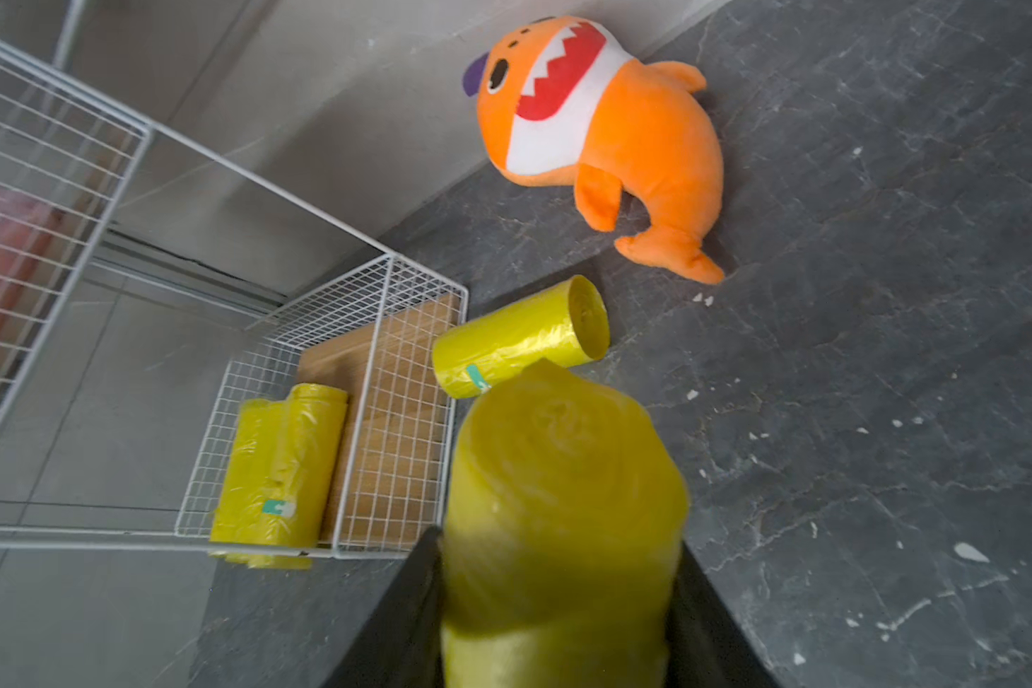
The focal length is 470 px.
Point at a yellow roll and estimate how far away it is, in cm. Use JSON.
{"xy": [555, 326], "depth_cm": 29.1}
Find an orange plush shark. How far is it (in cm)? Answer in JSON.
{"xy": [593, 120], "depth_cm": 29.8}
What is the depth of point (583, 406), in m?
0.083
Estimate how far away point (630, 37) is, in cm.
39.9
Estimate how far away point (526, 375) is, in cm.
8.8
